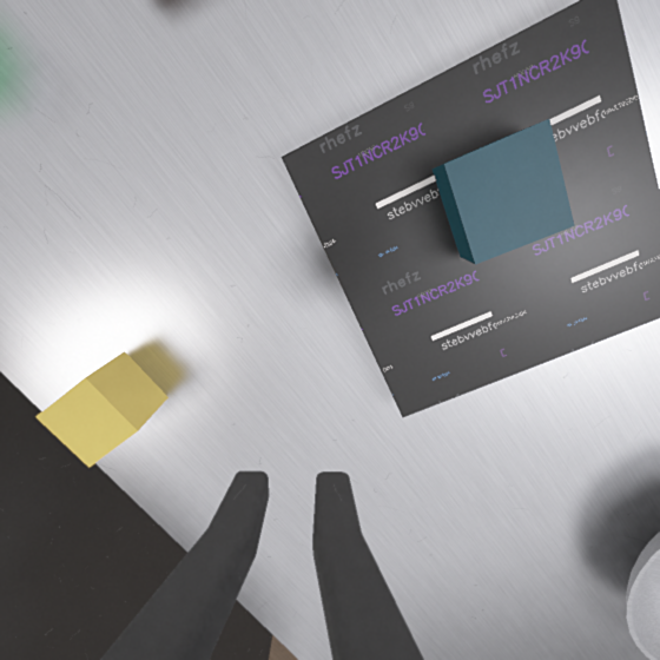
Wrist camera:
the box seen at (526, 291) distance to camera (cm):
21.2
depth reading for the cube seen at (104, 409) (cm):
22.2
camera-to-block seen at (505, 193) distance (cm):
17.4
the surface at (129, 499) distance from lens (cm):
54.6
